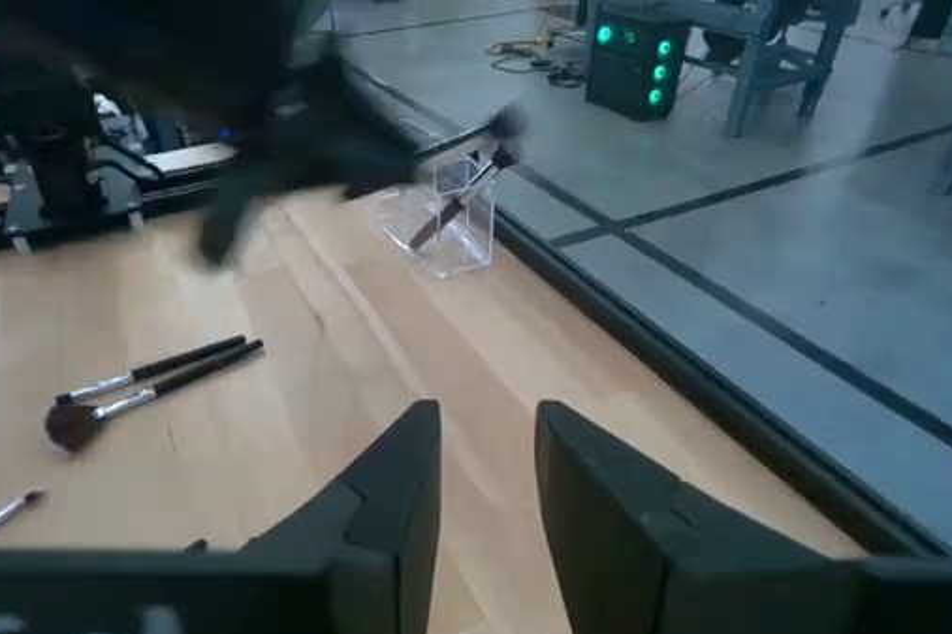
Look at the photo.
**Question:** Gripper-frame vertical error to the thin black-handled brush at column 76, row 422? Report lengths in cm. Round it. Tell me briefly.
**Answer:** You'd move 13 centimeters down.

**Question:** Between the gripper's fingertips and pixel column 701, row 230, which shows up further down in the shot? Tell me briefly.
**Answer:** In the shot, the gripper's fingertips appear further down.

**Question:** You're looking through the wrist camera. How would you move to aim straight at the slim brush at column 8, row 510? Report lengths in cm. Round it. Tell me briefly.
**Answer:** Roughly 25 centimeters left and 16 centimeters down.

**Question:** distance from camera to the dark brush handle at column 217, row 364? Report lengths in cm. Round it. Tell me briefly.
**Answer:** Roughly 44 centimeters.

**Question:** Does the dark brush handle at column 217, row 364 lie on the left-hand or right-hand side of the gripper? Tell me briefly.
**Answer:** I'm going with left.

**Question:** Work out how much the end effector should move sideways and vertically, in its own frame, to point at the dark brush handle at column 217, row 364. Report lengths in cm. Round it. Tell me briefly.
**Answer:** Go 17 centimeters left and 12 centimeters down.

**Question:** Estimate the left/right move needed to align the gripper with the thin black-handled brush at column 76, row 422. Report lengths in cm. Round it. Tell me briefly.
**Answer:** Approximately 24 centimeters left.

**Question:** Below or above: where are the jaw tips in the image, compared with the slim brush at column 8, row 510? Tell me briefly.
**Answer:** The jaw tips appear above the slim brush at column 8, row 510 in the image.

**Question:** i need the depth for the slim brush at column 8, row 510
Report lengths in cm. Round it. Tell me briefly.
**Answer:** Maybe 34 centimeters.

